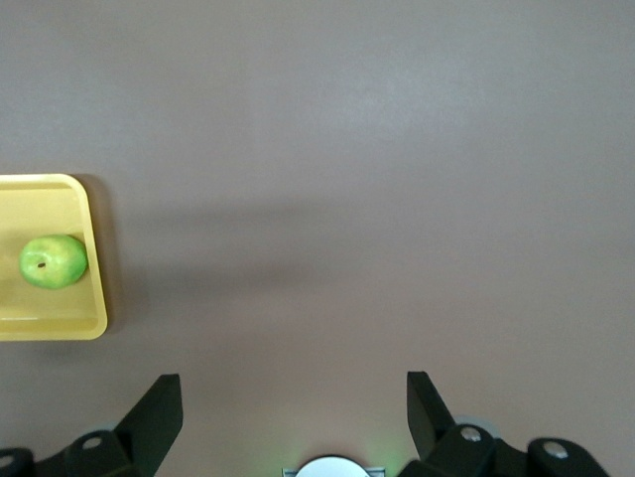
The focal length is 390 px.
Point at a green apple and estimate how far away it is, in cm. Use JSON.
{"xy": [54, 260], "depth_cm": 54.3}
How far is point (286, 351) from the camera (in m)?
0.641
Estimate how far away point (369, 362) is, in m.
0.640
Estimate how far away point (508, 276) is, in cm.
59.7
